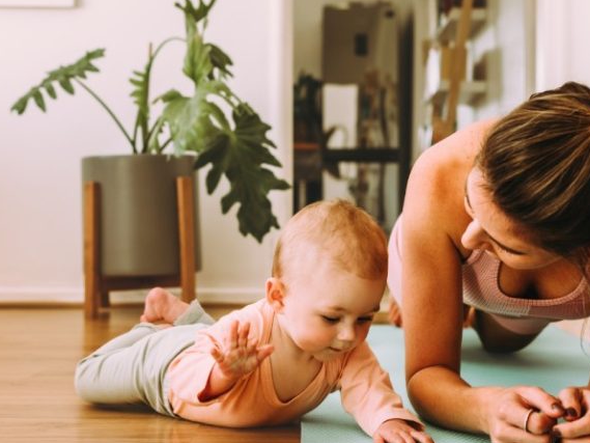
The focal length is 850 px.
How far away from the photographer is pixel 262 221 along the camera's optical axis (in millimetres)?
2668

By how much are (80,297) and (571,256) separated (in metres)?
2.58

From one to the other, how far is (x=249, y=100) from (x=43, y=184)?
86cm

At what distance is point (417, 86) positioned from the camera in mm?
6342

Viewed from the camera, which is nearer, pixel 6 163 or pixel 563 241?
pixel 563 241

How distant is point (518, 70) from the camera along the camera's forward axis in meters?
3.63

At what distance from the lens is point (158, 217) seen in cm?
286

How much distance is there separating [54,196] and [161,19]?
0.80m

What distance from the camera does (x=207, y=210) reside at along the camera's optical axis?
10.9ft

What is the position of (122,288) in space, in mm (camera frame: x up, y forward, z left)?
(-230, 2966, 588)

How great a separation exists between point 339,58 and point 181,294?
3973 mm

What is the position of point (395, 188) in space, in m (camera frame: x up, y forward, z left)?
(0.26, 6.64, -0.79)

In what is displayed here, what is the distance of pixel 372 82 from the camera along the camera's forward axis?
21.4 ft

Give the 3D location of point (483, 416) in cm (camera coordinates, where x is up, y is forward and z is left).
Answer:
(-24, 105, -23)

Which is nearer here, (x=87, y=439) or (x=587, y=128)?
(x=587, y=128)

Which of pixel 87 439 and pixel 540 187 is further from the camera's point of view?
pixel 87 439

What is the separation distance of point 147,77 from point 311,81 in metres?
3.58

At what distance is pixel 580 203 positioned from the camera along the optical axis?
2.97 ft

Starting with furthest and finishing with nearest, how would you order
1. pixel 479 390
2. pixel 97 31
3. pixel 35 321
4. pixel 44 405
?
pixel 97 31, pixel 35 321, pixel 44 405, pixel 479 390

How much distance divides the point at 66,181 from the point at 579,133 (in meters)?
2.72

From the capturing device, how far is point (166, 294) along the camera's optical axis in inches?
62.4

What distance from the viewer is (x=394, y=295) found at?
191cm

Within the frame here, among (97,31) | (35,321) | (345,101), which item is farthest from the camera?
(345,101)
